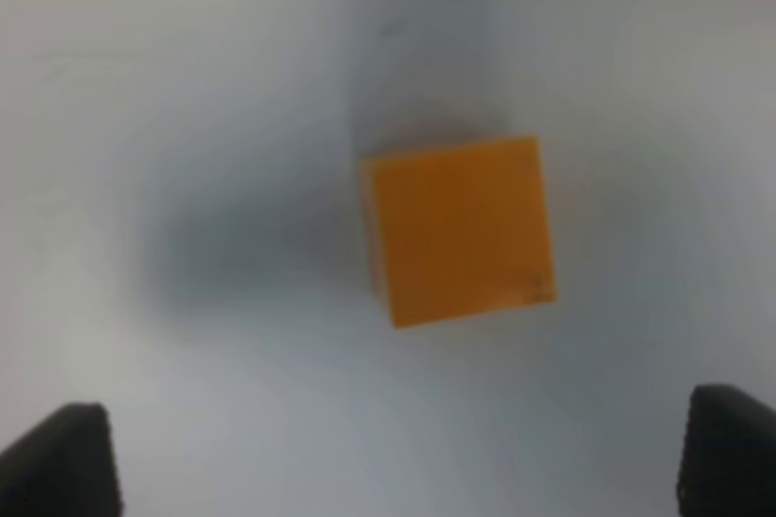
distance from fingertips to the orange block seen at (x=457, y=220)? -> 7.4 cm in a straight line.
